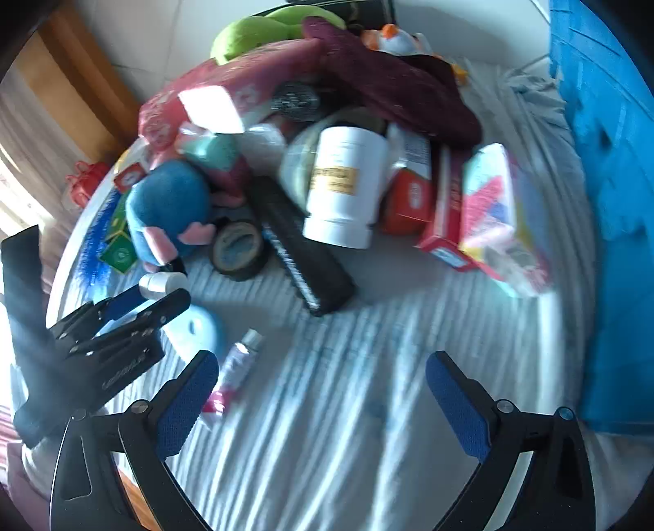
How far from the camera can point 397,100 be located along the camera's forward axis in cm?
14.0

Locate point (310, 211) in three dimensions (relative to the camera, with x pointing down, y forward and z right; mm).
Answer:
(-45, 161, -8)

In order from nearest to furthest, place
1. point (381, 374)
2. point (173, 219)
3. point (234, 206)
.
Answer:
point (381, 374)
point (173, 219)
point (234, 206)

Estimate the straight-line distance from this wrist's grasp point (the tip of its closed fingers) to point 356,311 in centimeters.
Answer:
5.5

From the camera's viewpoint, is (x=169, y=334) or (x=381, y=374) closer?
(x=381, y=374)

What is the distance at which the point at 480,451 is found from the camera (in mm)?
54

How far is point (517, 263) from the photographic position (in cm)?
11.1

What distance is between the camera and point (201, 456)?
151 mm

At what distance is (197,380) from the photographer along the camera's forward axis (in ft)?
0.28

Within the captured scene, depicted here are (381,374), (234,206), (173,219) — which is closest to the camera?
(381,374)

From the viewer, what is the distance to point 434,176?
163mm

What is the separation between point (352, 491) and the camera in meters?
0.12

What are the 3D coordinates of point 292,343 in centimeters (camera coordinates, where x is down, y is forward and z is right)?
(4.6, 17.9, -2.2)

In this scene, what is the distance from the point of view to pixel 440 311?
0.16m

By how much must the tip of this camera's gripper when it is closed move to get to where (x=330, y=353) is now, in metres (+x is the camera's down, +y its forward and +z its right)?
(0.014, 0.040, 0.004)

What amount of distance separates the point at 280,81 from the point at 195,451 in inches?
12.11

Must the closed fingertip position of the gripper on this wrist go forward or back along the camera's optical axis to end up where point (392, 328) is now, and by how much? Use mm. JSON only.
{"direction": "forward", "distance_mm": 36}

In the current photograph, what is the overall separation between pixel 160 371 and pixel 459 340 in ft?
0.84

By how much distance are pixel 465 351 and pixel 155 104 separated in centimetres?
38.4

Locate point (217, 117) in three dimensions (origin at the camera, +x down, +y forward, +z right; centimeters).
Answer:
(-13.0, 15.7, -8.4)

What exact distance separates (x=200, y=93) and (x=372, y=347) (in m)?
0.23

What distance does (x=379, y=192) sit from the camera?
15.4cm

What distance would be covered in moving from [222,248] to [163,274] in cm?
6.1

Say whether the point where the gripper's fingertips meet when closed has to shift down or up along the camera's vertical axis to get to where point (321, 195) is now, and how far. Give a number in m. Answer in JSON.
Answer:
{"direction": "up", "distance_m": 0.090}

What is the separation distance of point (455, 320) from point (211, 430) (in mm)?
200
